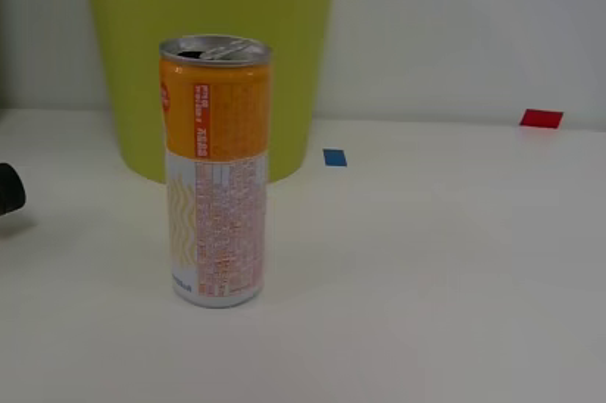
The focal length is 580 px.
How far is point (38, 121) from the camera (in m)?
0.54
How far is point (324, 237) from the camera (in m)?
0.39
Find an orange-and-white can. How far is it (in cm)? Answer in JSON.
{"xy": [215, 105], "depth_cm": 25.3}
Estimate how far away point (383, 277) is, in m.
0.36
